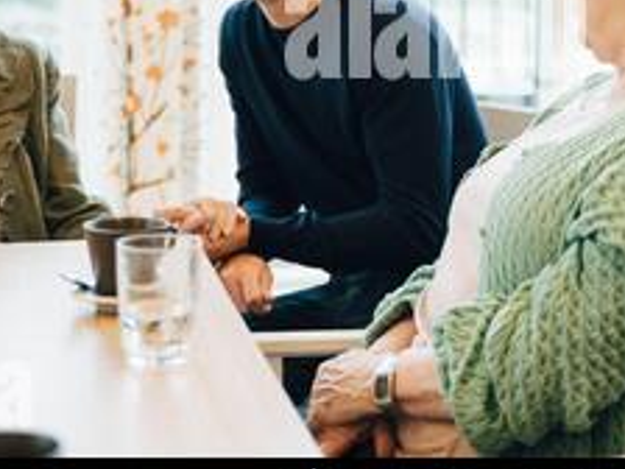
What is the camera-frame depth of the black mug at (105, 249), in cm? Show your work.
Edges: (83, 229), (175, 229)
Physical span across the line of sight ≈ 10.2 cm
Span in the image = 175 - 83 = 92 px
Focal length ≈ 1380 px
Distance from the camera = focal length × physical span / span in the image = 1380 × 10.2 / 92 = 153.0 cm
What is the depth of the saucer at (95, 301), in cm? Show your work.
Edges: (73, 297), (117, 307)
Physical span across the line of sight ≈ 5.0 cm
Span in the image = √((117 - 73)² + (307 - 297)²) = 45 px
Distance from the camera = focal length × physical span / span in the image = 1380 × 5.0 / 45 = 153.3 cm
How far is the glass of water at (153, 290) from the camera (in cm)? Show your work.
Edges: (159, 232), (159, 365)
Physical span across the line of sight ≈ 12.7 cm
Span in the image = 365 - 232 = 133 px
Distance from the camera = focal length × physical span / span in the image = 1380 × 12.7 / 133 = 131.8 cm
